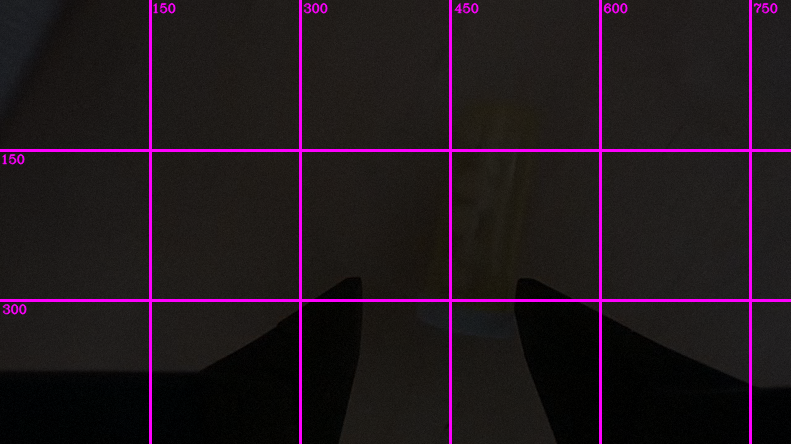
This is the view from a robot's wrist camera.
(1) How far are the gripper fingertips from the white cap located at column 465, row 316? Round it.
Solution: 1 centimeter
